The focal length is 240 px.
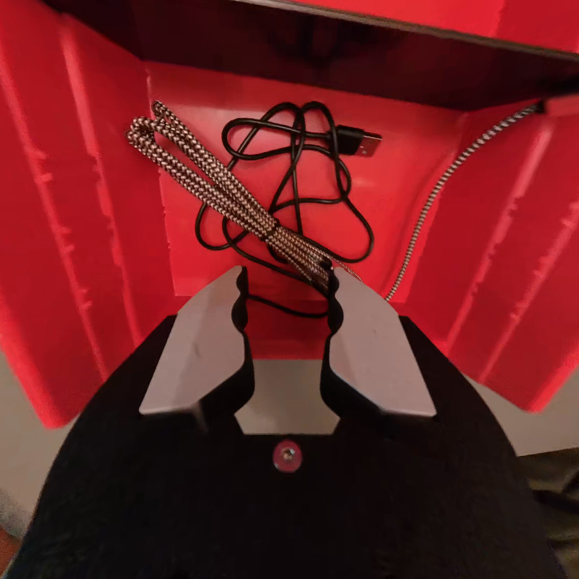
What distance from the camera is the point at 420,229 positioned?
0.577 feet

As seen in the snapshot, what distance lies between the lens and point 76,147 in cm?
9.1

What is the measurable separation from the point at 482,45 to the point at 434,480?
120 millimetres

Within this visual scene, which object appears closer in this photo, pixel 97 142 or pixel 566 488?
pixel 97 142

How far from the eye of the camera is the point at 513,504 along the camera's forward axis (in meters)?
0.046

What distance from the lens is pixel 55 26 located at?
0.079m

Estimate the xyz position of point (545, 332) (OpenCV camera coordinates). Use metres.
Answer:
(0.116, 0.019, 0.110)

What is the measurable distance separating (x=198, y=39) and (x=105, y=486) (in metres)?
0.140

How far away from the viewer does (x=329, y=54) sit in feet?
0.304

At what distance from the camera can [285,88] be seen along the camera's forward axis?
0.133m

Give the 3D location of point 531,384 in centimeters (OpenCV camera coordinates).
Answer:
(11.5, 4.5, 11.5)

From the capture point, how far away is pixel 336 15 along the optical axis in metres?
0.068

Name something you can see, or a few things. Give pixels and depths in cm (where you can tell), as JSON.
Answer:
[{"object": "red plastic bin", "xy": [78, 219], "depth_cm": 9.4}, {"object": "bundled black-and-white braided cable", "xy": [219, 191]}, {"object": "thin black rubber cable", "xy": [294, 200]}]

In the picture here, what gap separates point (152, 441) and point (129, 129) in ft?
0.427

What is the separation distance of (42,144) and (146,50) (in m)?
0.069

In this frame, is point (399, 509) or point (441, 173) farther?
point (441, 173)

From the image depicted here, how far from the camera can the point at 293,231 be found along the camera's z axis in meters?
0.157

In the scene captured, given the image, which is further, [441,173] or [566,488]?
[566,488]
